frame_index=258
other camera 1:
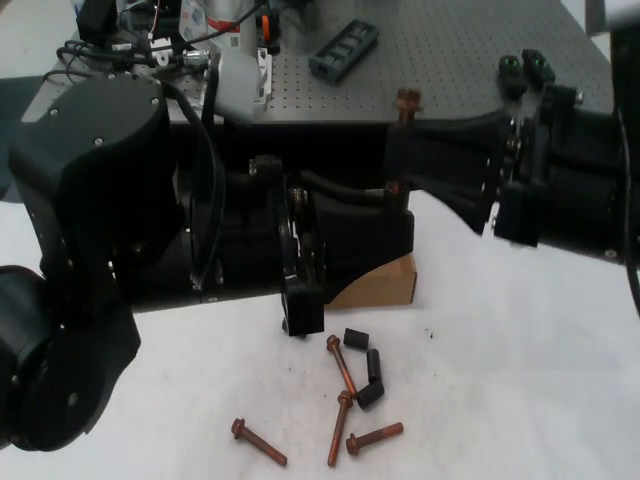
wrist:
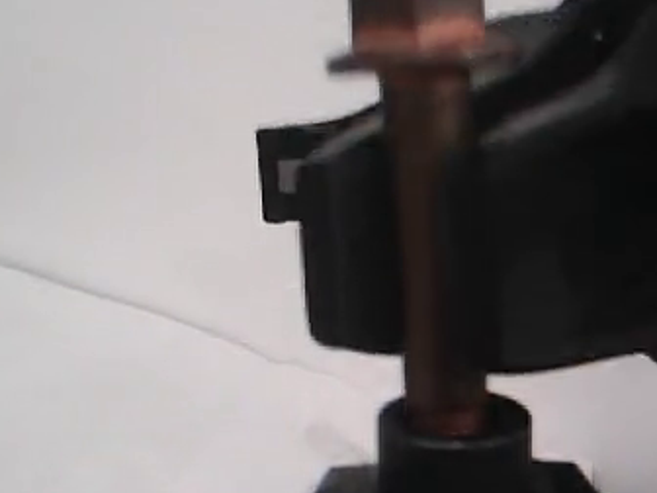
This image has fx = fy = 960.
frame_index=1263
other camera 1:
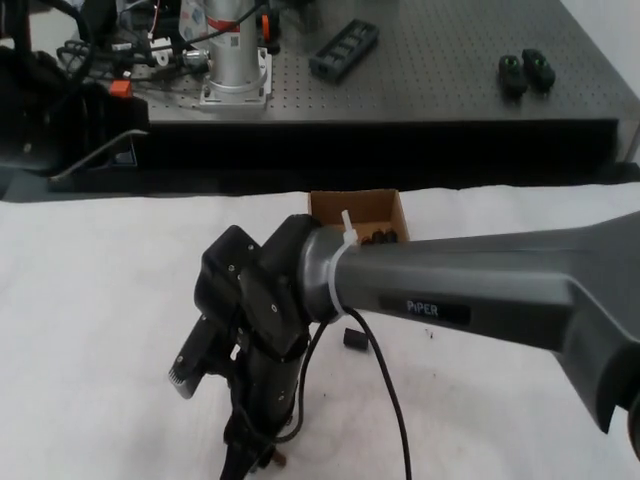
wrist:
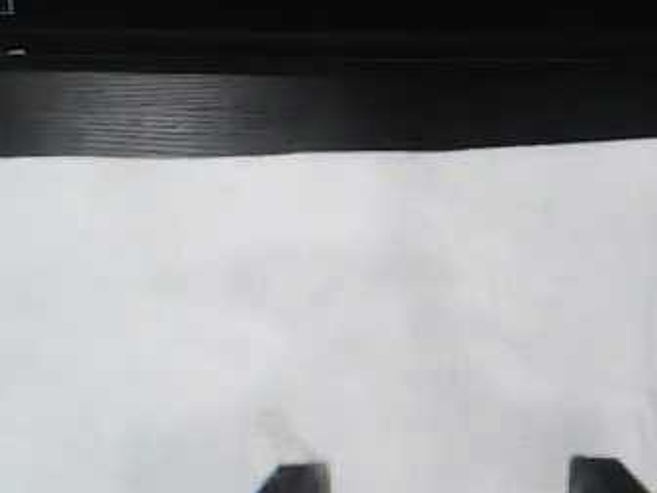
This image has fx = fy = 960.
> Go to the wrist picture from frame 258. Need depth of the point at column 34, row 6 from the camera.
72.4cm.
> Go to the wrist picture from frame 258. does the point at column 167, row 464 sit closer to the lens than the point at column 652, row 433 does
Yes.
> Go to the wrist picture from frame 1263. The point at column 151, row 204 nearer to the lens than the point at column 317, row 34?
Yes.
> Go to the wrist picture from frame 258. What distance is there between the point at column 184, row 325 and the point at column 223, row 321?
3.6cm.
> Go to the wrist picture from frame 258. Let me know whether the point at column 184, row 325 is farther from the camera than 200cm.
No.
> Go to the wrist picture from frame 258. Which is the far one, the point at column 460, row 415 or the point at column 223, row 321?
The point at column 223, row 321.
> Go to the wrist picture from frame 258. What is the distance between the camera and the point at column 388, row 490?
10.3cm.
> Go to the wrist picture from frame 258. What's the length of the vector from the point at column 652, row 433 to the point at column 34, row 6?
55.9cm.
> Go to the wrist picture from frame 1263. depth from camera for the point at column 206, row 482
37.8cm.
